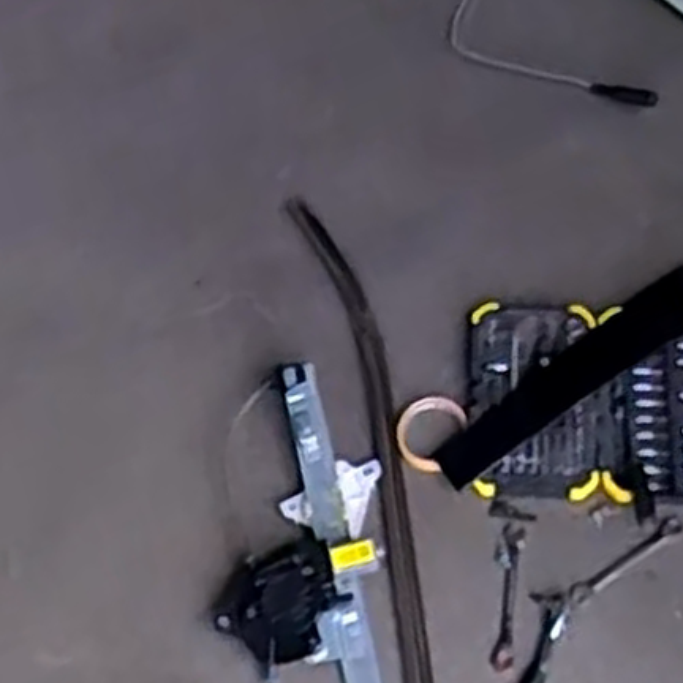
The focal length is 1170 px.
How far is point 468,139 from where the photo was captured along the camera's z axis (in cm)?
166.4

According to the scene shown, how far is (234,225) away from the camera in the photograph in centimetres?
161.8

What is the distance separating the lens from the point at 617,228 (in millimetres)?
1553

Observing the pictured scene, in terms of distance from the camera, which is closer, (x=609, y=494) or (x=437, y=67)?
(x=609, y=494)

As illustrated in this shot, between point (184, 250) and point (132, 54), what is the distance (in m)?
0.379

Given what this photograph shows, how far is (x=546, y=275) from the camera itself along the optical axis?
59.85 inches

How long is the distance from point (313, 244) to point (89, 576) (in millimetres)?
510

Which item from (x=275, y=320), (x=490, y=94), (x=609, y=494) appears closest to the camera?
(x=609, y=494)

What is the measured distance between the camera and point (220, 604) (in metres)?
1.349

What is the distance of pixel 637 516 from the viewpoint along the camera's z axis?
1.355 metres

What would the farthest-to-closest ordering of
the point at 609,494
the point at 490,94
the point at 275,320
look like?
the point at 490,94 → the point at 275,320 → the point at 609,494

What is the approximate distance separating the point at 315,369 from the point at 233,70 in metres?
0.555

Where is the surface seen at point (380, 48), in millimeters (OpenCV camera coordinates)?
(59, -446, 1765)

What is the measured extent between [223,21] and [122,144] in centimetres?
26.7

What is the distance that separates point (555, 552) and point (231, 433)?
0.416 meters

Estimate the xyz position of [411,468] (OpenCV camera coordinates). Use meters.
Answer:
(0.085, 0.152, 1.416)

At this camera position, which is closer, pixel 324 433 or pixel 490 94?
pixel 324 433

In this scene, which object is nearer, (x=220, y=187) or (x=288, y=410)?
(x=288, y=410)

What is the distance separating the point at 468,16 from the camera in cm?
177.6

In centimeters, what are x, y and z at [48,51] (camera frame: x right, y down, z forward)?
(-45.8, -45.3, 182.7)

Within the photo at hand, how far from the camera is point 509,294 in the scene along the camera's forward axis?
1.508m

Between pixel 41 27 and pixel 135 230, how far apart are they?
44.1 centimetres

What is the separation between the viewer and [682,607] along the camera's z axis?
1.311m
